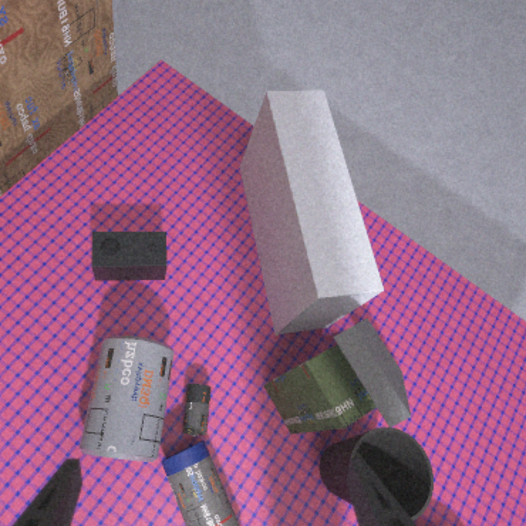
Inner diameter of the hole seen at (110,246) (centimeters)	2.1
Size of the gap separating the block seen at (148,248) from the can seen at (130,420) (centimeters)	7.7
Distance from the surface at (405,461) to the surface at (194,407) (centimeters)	21.2
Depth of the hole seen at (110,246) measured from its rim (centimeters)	0.8
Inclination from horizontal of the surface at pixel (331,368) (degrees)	0
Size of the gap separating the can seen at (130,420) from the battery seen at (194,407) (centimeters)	2.4
